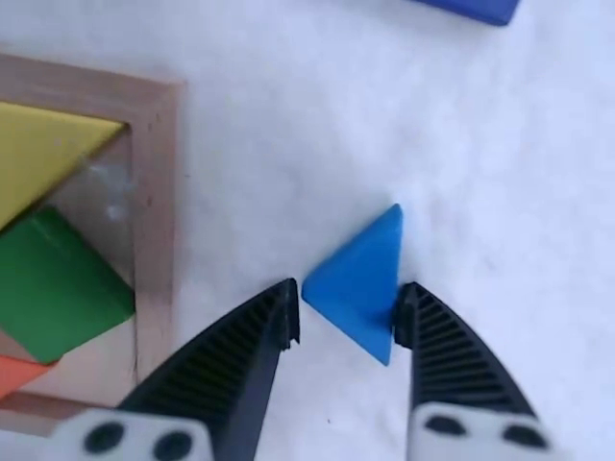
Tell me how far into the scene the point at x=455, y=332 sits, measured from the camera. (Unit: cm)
10.1 centimetres

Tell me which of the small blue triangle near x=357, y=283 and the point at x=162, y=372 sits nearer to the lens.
The point at x=162, y=372

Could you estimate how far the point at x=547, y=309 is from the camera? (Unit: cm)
12.2 centimetres

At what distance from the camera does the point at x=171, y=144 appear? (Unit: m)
0.101 metres

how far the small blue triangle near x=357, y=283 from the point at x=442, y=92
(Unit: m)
0.052 metres

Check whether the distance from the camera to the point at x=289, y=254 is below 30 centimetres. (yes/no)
Yes

